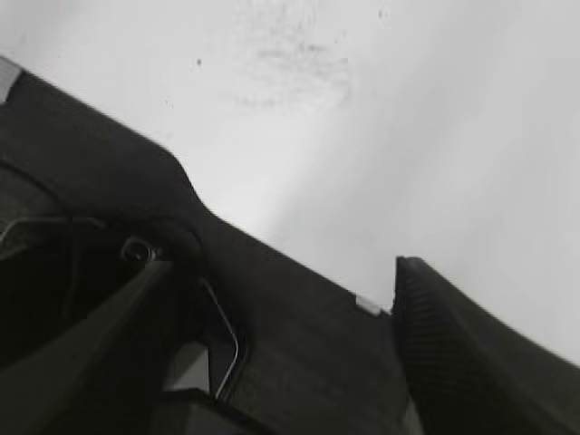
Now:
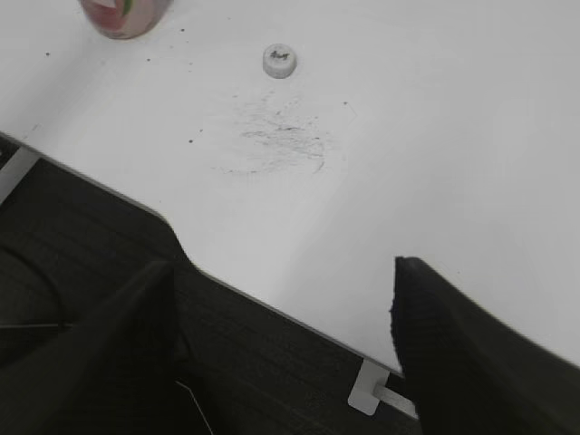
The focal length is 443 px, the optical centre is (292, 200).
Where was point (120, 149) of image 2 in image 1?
[118, 69]
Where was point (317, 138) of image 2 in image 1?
[344, 60]
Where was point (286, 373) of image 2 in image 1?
hidden
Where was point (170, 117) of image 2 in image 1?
[173, 29]
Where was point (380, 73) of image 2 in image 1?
out of view
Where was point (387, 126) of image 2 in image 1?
[428, 47]
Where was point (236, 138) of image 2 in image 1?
[249, 59]
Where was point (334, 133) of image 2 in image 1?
[365, 55]
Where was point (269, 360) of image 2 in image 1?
hidden
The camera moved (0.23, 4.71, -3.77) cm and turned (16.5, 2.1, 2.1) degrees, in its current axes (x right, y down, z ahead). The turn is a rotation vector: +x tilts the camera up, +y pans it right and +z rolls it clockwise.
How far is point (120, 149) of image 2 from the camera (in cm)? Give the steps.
Same point in image 1: (118, 69)
Lens distortion: small
Without the rotation = (118, 69) rotated by (-16.5, -2.1, -2.1) degrees = (104, 206)
Disparity in y = 206 - 149 = 57 px
Pixels from centre = 206 - 200 = 6 px
Depth = (focal length * move down - pixels from centre * move ahead) / disparity = (443 * 4.71 - 6 * (-3.77)) / 57 = (2086.53 - (-22.62)) / 57 = 2109.15 / 57 = 37.0 cm
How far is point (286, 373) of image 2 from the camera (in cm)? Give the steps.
Same point in image 1: hidden, so can't triangulate
Depth: about 100.4 cm
